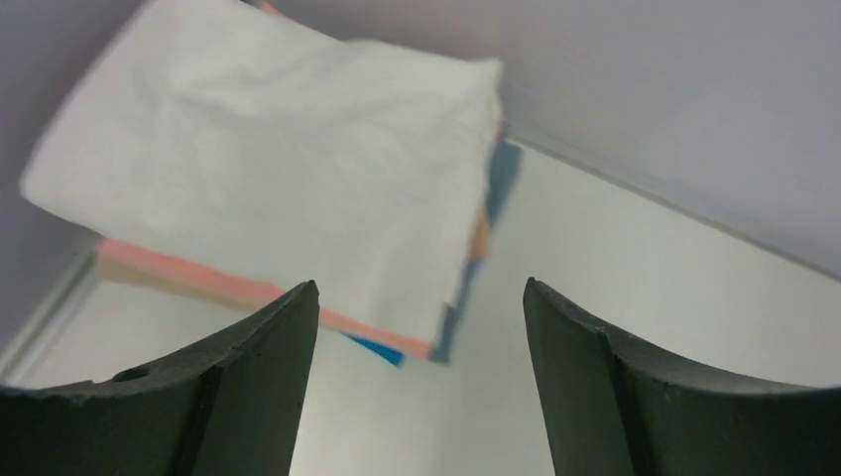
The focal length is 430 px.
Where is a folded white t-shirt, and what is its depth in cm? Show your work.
Location: (288, 169)
Edge pixels: (76, 88), (479, 207)
Apparent span = √((479 − 76)² + (207 − 88)²) = 420 px
Actual span ≈ 28.2 cm
Depth = focal length × actual span ÷ apparent span = 430 × 28.2 ÷ 420 = 28.9 cm
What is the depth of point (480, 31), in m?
0.36
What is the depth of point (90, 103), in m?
0.28
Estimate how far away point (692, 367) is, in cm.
7.8
